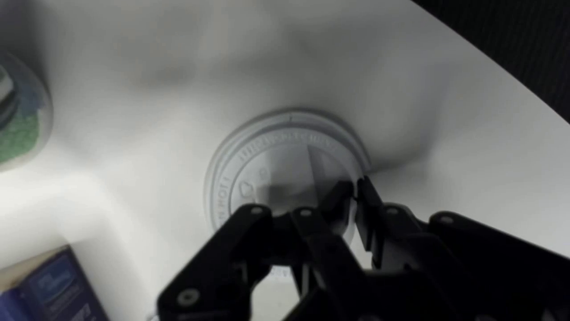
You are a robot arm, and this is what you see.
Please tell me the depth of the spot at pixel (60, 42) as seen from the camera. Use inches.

6.0

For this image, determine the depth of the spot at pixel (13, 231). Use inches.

6.3

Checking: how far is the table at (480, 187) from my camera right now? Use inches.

7.4

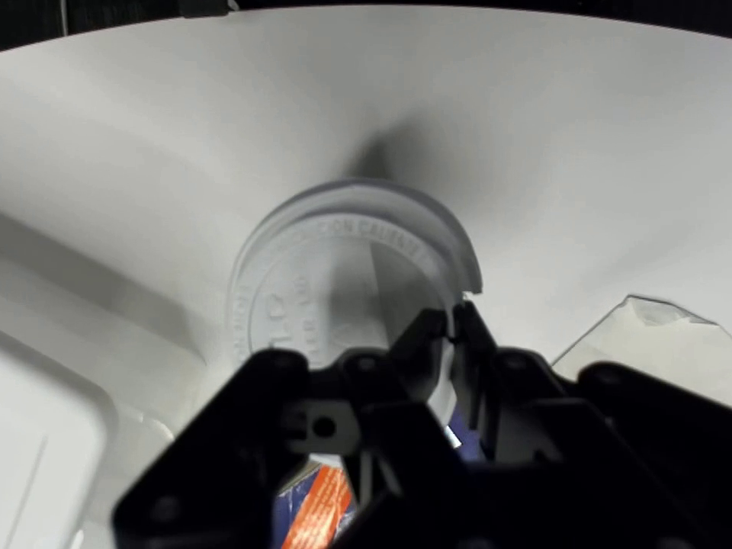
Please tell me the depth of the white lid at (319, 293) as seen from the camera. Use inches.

7.6

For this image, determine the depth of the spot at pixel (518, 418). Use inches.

4.5

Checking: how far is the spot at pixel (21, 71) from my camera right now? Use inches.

12.7

